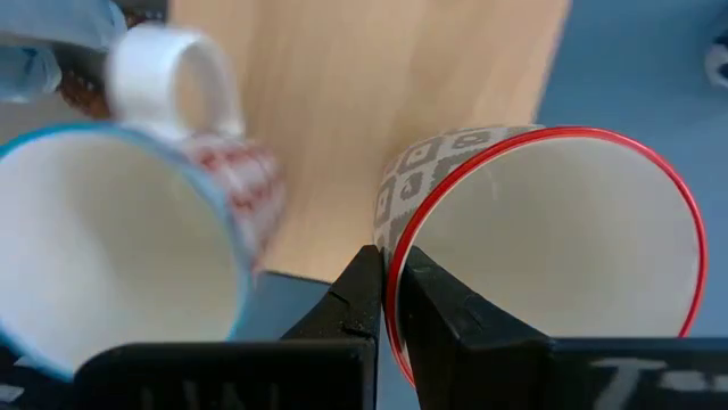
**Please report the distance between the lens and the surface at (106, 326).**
12 cm

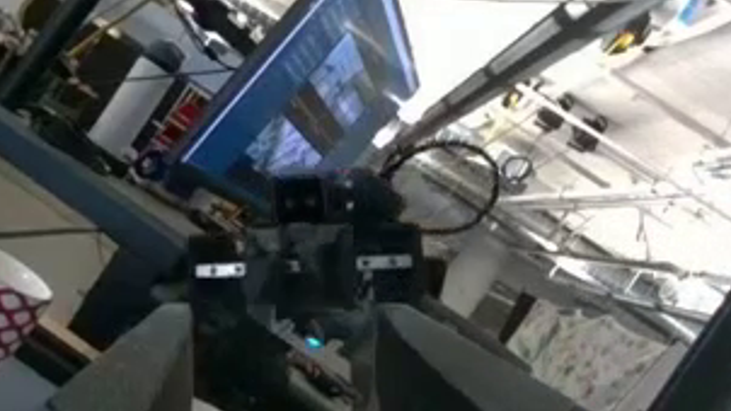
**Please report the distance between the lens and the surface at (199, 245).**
63 cm

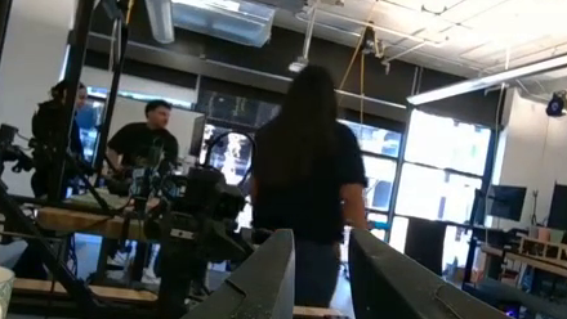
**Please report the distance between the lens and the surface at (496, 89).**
487 cm

